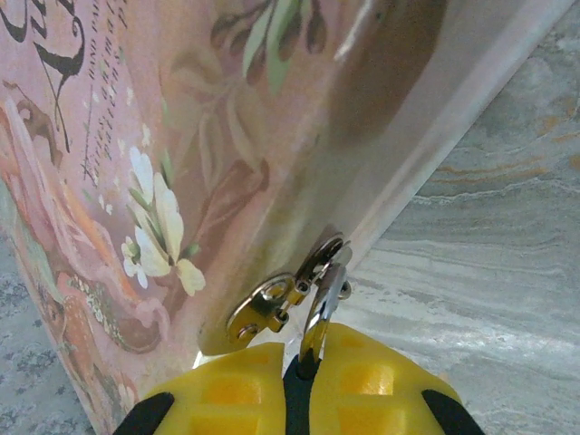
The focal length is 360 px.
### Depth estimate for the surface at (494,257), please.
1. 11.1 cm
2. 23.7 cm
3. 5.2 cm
1.

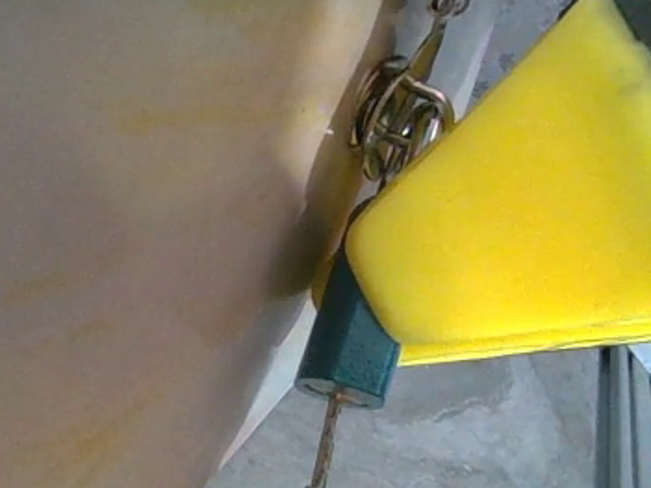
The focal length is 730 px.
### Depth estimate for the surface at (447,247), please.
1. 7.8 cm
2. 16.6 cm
1.

